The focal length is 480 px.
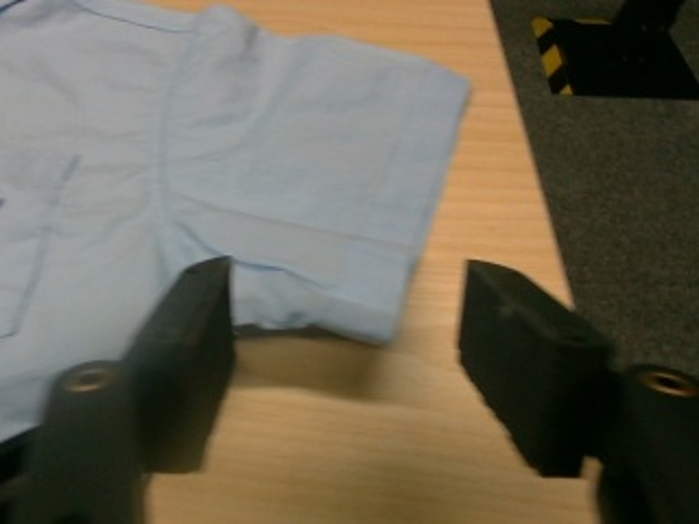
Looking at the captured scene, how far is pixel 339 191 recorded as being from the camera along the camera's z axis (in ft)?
0.578

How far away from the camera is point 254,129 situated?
19.6cm

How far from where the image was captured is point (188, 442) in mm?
70

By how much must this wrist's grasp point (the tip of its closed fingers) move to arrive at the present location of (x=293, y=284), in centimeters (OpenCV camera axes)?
(-1.6, 0.1, 3.8)

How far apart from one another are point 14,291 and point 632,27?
1.556m

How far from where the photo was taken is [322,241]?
163 mm

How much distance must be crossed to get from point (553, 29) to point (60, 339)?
1581 mm

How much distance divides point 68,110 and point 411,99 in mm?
151

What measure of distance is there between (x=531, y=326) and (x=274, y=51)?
0.201m

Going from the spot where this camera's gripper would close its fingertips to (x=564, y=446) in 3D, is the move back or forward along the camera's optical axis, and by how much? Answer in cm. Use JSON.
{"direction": "back", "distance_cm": 3.7}

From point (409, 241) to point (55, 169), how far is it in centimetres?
14.2

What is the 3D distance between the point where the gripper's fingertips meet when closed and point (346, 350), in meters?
0.040

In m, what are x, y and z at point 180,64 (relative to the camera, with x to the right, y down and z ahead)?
(-0.082, -0.095, 0.221)

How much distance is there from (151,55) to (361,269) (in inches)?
6.28

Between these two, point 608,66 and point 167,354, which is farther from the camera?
point 608,66

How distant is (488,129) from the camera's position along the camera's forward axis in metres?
0.208

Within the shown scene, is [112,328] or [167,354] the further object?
[112,328]

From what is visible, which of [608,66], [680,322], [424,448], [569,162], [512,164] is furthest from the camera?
[608,66]

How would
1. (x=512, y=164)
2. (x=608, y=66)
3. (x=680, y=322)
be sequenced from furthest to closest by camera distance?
1. (x=608, y=66)
2. (x=680, y=322)
3. (x=512, y=164)

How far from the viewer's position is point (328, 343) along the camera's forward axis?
0.148 m

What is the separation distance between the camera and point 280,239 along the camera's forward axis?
164mm

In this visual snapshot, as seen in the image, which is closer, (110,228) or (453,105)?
(110,228)

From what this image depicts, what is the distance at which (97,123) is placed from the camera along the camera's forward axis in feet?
0.641

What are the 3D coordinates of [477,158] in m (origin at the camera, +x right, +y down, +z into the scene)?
(0.051, -0.042, 0.198)

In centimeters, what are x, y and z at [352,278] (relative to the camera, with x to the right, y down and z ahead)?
(0.1, 0.5, 15.5)

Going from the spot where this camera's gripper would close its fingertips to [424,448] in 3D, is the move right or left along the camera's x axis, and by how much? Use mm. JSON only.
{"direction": "right", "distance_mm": 22}

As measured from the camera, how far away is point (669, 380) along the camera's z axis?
2.68 inches
